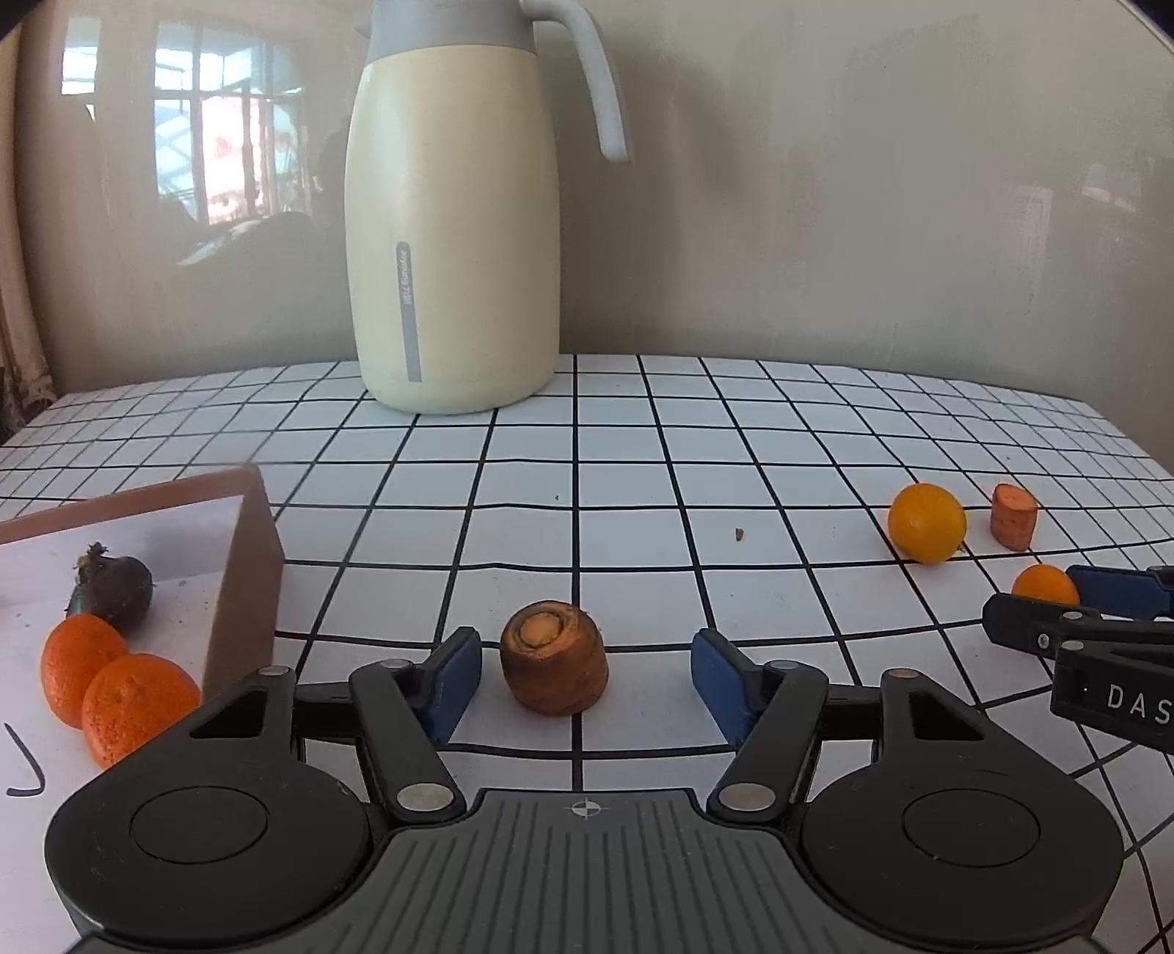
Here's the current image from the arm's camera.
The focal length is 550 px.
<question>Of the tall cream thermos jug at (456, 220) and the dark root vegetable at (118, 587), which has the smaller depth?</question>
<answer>The dark root vegetable.</answer>
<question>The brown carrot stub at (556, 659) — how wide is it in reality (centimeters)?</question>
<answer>2.9cm.</answer>
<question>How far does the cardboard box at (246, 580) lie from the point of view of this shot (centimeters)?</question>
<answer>15.0cm.</answer>
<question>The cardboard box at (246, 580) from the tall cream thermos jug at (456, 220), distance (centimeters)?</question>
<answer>20.4cm.</answer>
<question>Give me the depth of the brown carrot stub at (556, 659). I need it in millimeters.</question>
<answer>142mm.</answer>
